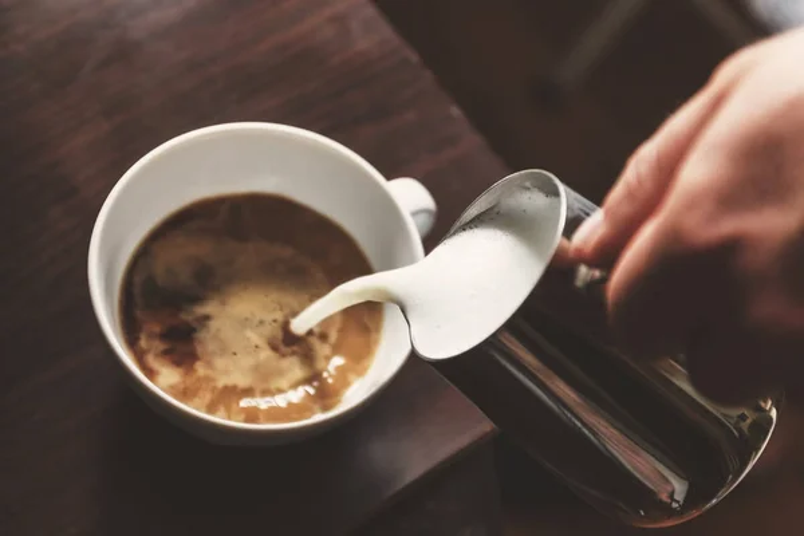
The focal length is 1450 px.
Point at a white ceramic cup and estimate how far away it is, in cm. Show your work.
Location: (275, 174)
Edge pixels: (90, 249), (428, 231)
Size in pixels = √((428 - 90)² + (249 - 231)²) = 338 px
True size ≈ 10.3 cm
Distance from the camera = focal length · true size / size in pixels = 1450 · 10.3 / 338 = 44.2 cm
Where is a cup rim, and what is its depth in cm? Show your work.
Location: (109, 323)
Edge pixels: (208, 422), (245, 122)
Size in pixels = √((245 - 208)² + (422 - 122)²) = 302 px
True size ≈ 8.3 cm
Distance from the camera = focal length · true size / size in pixels = 1450 · 8.3 / 302 = 39.9 cm
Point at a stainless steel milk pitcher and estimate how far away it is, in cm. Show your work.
Location: (611, 395)
Edge pixels: (461, 219), (705, 508)
Size in pixels = √((705 - 461)² + (508 - 219)²) = 378 px
True size ≈ 8.9 cm
Distance from the camera = focal length · true size / size in pixels = 1450 · 8.9 / 378 = 34.1 cm
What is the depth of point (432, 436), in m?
0.449
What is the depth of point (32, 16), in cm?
48.4
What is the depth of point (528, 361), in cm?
34.3
